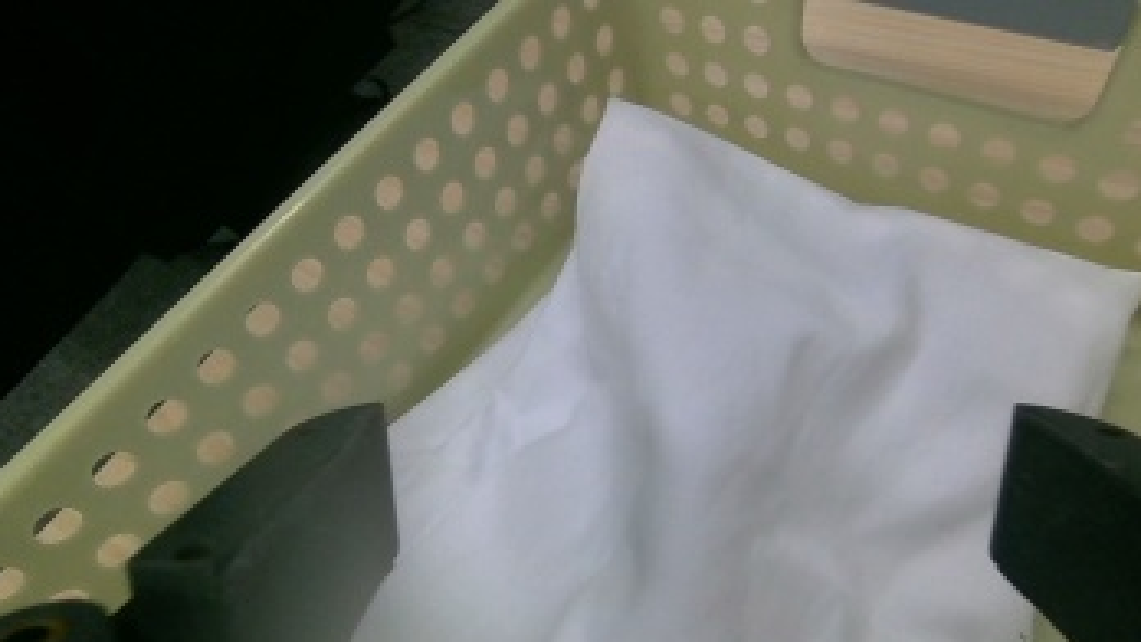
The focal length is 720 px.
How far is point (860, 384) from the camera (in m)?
0.169
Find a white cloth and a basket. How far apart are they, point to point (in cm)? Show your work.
White cloth: pixel (700, 604), depth: about 12.7 cm
Basket: pixel (411, 250), depth: about 19.8 cm
Gap in the image plane: about 10.6 cm
Depth gap = 19.8 - 12.7 = 7.1 cm
Straight-line distance = sqrt(gap in the image plane^2 + depth gap^2) = sqrt(10.6^2 + 7.1^2) = 12.8 cm
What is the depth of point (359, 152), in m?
0.174
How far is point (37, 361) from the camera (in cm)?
109.2
